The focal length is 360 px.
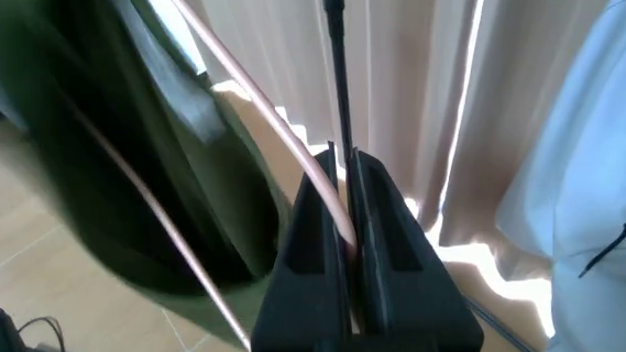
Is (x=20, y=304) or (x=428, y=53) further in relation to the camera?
(x=20, y=304)

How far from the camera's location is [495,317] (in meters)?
0.95

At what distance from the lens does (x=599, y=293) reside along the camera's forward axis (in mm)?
388

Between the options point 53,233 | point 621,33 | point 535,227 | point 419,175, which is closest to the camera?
point 621,33

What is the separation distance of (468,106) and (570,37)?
206 millimetres

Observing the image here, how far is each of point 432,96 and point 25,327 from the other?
1540mm

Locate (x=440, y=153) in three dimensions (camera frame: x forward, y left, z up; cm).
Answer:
(85.6, -30.6, 5.3)

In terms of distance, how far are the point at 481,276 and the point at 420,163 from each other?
0.38m

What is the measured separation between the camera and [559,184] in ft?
1.69

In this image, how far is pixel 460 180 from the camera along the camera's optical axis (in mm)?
879

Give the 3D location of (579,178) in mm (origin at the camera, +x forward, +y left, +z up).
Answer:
(454, -342, -4)

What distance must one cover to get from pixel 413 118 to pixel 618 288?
587mm

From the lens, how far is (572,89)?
1.542 ft

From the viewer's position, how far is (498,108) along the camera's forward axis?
0.67m

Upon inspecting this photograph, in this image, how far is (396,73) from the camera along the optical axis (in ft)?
2.67

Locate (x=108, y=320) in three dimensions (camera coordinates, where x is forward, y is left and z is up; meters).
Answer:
(1.215, 0.692, -0.491)

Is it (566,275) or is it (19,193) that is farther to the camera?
(19,193)

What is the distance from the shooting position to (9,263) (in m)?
1.46

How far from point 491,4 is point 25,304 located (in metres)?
1.71

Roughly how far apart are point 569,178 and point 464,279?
64.0 centimetres

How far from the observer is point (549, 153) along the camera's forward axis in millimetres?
516

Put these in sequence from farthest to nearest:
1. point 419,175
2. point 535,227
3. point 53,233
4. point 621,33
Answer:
point 53,233
point 419,175
point 535,227
point 621,33
